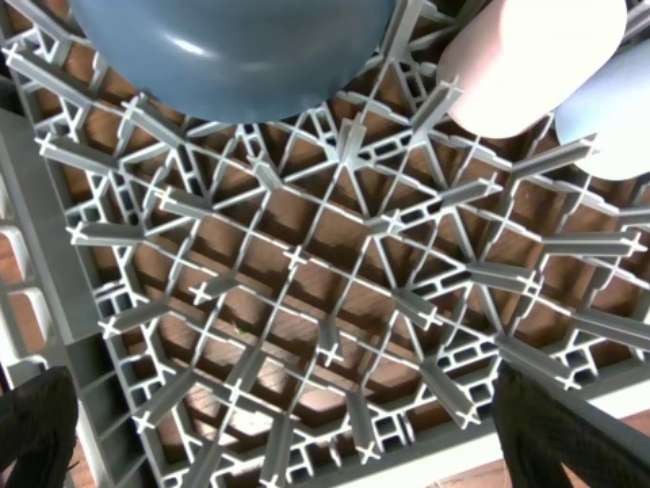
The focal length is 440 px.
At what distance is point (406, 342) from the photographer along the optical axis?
12.40 inches

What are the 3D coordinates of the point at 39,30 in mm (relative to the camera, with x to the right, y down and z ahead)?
(-206, -155, 299)

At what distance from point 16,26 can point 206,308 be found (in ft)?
0.841

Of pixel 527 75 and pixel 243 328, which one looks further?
pixel 243 328

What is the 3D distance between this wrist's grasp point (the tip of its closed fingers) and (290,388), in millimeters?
235

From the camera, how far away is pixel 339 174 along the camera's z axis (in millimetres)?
306

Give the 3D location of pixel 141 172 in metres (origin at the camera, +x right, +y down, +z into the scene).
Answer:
(-0.134, -0.052, 0.310)

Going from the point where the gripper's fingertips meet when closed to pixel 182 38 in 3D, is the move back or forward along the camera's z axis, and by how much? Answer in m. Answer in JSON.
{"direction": "forward", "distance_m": 0.118}

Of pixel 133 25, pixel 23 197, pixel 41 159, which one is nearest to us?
pixel 133 25

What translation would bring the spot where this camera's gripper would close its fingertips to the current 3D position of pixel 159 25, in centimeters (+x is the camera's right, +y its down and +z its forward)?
(-7.4, -14.2, 11.4)

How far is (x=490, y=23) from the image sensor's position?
225mm

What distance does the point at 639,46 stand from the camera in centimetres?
23.1

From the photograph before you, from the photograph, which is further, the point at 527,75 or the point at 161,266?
the point at 161,266

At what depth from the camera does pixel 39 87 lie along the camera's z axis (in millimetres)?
308

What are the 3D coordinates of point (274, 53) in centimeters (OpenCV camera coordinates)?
(-2.7, -9.9, 22.6)

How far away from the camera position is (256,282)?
0.317 m

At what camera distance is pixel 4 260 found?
31.5cm

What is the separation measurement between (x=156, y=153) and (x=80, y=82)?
69 mm

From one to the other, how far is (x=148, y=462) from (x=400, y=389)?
0.618 feet

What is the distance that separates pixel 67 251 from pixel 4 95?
0.393ft

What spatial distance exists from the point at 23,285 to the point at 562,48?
0.311m

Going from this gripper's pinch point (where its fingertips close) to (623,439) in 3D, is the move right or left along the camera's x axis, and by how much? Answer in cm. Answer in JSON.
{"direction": "right", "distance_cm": 5.1}

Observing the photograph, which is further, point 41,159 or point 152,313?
point 41,159

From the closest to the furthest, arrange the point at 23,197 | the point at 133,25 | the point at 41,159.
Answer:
the point at 133,25, the point at 23,197, the point at 41,159

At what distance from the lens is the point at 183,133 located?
30.1 cm

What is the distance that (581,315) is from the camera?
0.302 meters

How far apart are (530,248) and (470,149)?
8.5 centimetres
